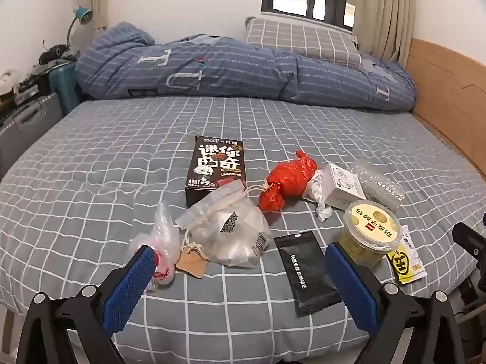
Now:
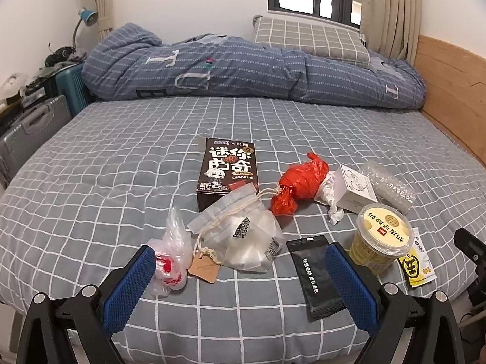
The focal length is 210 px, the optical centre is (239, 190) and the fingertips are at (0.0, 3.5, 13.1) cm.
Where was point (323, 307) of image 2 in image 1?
[312, 302]
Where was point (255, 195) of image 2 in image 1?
[243, 191]
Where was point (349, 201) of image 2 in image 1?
[337, 198]
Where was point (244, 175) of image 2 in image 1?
[232, 172]
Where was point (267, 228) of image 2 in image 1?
[254, 224]
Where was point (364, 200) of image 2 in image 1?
[352, 197]
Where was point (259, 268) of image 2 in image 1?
[246, 263]
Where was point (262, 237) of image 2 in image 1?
[250, 232]
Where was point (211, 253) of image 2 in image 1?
[199, 248]
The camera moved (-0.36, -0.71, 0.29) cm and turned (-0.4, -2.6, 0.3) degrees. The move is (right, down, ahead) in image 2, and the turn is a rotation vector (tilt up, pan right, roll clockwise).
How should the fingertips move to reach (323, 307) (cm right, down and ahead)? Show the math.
Same point in image 1: (312, 302)
Lens distortion: too large to triangulate
Depth ≈ 20.0 cm
Right of the camera ≈ 9.7 cm
Down from the camera ≈ 13.4 cm
Offset = (right, down, depth) - fingertips = (9.7, 13.4, 20.0) - (0.0, 3.5, 13.1) = (9.7, 9.9, 6.9) cm
Between the fingers? no
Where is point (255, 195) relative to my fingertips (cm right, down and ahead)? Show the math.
Same point in image 1: (243, 191)
Lens distortion: small
Corrected for the turn = (243, 191) rotated by (0.4, 2.6, -0.3) degrees = (253, 189)
Disparity in y = 189 - 195 = -6 px, too small to triangulate
Depth ≈ 29.2 cm
Right of the camera = (x - centre x) * depth / focal length = (255 - 239) * 29.2 / 210 = 2.2 cm
Down from the camera = (y - centre y) * depth / focal length = (195 - 190) * 29.2 / 210 = 0.7 cm
Offset = (right, down, depth) - fingertips = (2.2, 0.7, 29.2) - (0.0, 3.5, 13.1) = (2.2, -2.8, 16.1) cm
Between the fingers? no
